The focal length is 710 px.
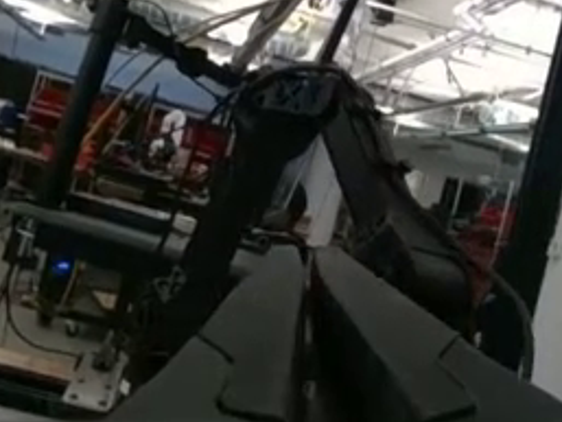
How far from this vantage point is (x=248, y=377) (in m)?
0.067

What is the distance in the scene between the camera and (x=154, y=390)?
6.3 centimetres

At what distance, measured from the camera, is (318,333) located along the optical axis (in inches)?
3.71

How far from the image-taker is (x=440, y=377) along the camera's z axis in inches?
2.66

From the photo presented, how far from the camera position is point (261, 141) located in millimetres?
662

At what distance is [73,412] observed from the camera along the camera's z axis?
910 mm

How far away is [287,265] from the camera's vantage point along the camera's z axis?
0.324ft

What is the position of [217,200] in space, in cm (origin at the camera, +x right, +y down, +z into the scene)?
(-6.4, -1.2, 70.0)

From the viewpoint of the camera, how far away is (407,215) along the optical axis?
0.569 m

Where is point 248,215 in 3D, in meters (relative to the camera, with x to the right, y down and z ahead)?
(-0.033, 0.003, 0.694)

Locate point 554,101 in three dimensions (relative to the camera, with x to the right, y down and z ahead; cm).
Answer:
(28.9, -11.7, 76.1)

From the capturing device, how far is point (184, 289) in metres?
0.734

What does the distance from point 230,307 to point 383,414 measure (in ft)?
0.070
